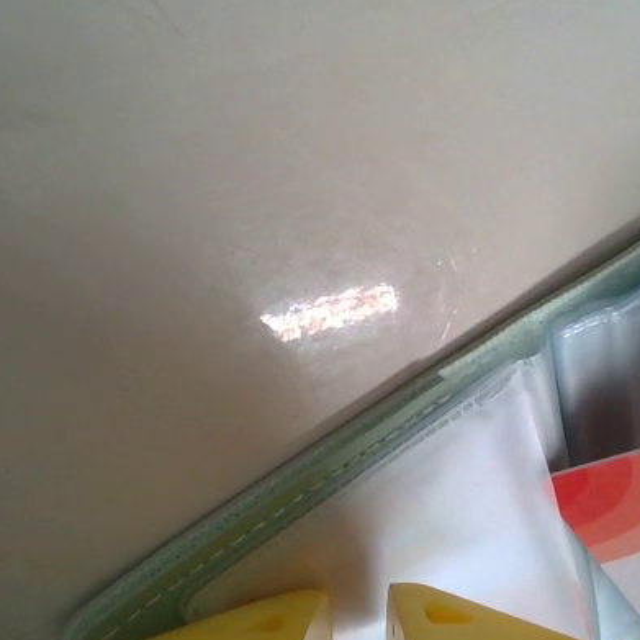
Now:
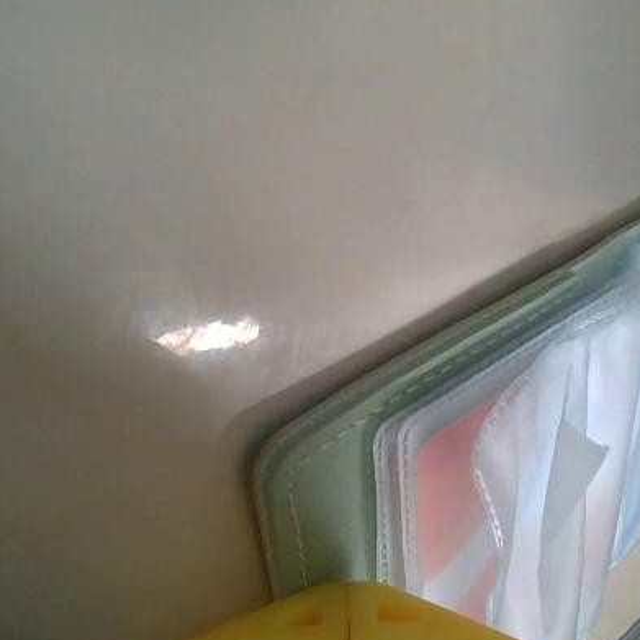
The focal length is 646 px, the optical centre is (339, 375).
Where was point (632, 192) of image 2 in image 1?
[619, 217]
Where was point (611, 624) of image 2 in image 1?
out of view
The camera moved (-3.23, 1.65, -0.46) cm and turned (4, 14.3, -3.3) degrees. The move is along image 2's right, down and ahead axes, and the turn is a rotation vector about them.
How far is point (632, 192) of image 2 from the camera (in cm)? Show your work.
Match in image 1: (619, 217)
Lens distortion: small
With the camera's turn undone = (619, 217) rotated by (-4, -14.3, 3.3) degrees = (447, 284)
Parallax in x = 447 - 632 = -185 px
Pixels from centre = 447 - 339 = 108 px
Depth = (focal length × move right - pixels from centre × move ahead) / parallax = (646 × (-3.23) - 108 × (-0.46)) / (-185) = (-2086.58 - (-49.68)) / (-185) = -2036.9 / (-185) = 11.0 cm
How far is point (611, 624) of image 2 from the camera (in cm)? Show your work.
Match in image 1: out of view, so can't triangulate
Depth by eye ≈ 24.5 cm
